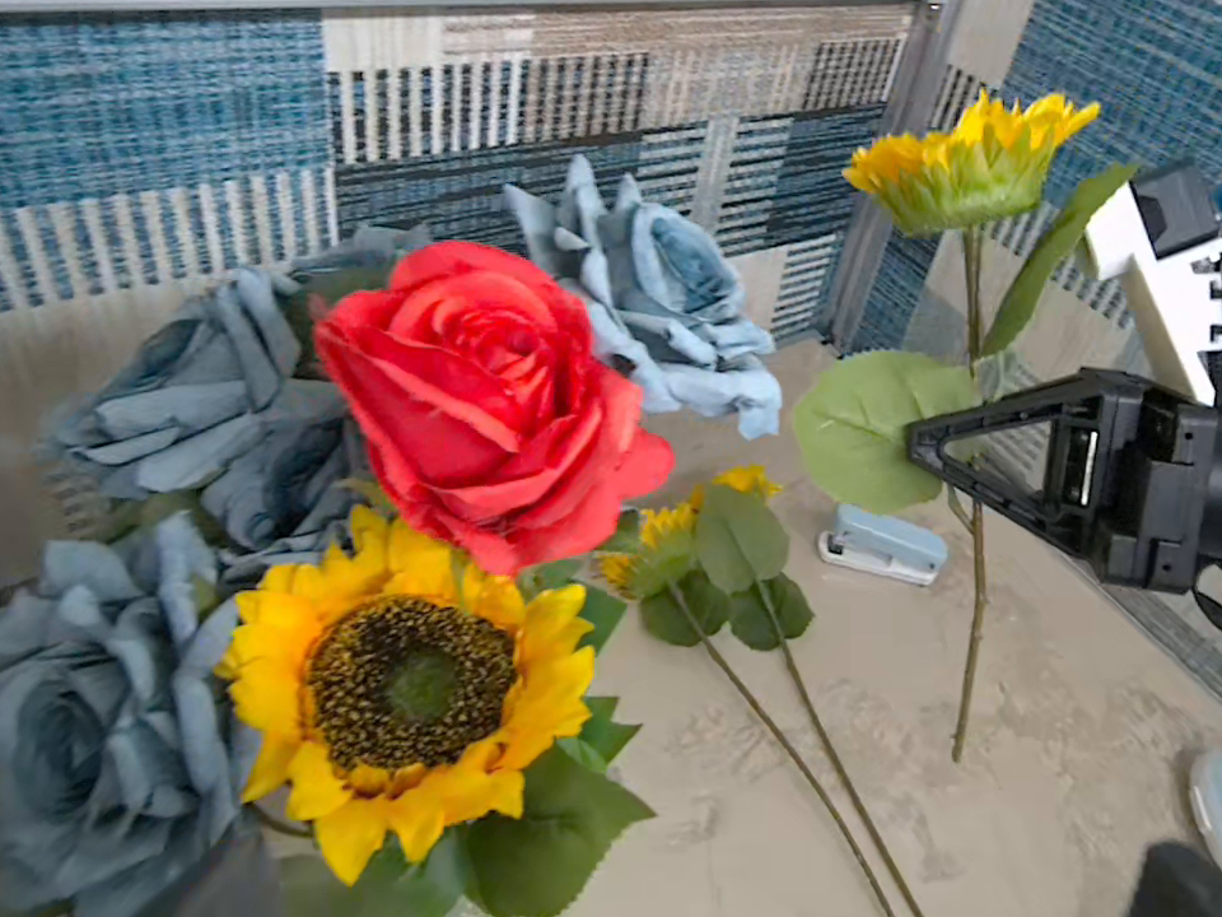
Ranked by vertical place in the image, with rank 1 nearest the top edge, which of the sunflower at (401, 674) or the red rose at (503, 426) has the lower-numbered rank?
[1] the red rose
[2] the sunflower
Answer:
[1]
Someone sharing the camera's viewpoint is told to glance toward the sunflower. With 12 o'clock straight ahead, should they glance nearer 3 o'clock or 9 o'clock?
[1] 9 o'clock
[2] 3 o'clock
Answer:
[1]
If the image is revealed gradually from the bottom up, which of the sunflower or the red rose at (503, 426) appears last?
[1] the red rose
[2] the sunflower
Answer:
[1]
